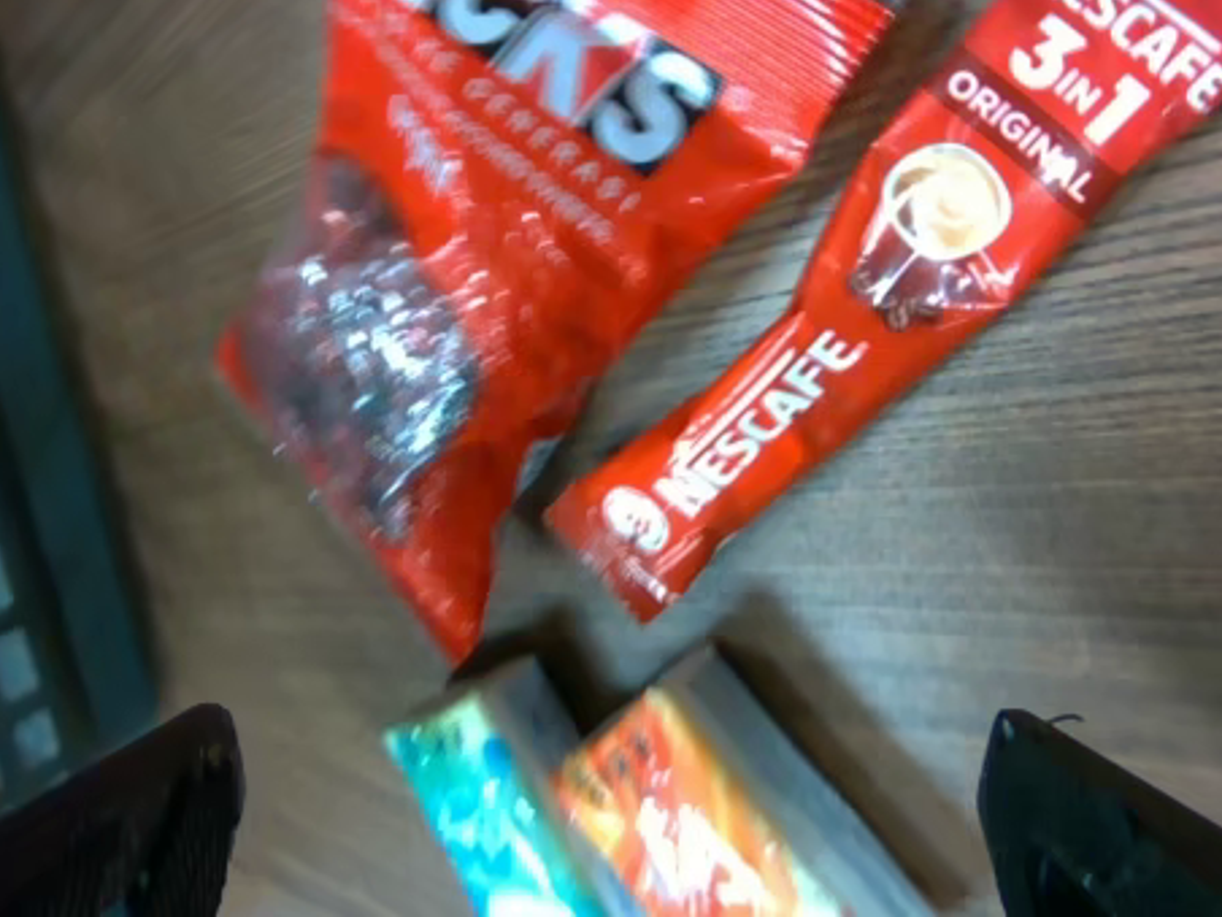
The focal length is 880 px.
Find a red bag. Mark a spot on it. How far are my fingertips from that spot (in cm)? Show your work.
Where the fingertips would meet: at (609, 750), depth ≈ 9.5 cm
Red bag: at (1126, 33), depth ≈ 11.4 cm
Forward = object depth - fingertip depth = 11.4 - 9.5 = 1.9 cm
Right of the fingertips ≈ 6.8 cm
Down from the fingertips ≈ -8.7 cm
Distance = √(forward² + right² + down²) = √(1.9² + 6.8² + (-8.7)²) = 11.2 cm
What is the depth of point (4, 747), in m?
0.322
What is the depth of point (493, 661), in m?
0.245
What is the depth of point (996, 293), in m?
0.134
